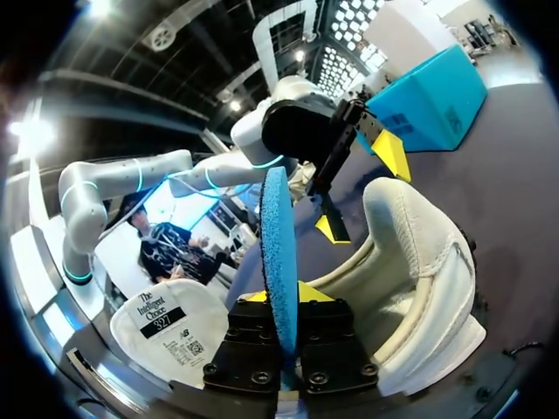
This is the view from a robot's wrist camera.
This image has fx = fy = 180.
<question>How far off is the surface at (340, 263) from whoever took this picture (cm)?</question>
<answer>26.0cm</answer>
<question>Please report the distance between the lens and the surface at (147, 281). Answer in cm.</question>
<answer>214.9cm</answer>
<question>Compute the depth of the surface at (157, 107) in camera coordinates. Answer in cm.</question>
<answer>322.1cm</answer>
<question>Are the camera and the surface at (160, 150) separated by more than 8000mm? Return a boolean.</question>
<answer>False</answer>
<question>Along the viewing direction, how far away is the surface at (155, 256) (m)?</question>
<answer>1.218m</answer>
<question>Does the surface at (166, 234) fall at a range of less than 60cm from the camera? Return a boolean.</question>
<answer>False</answer>
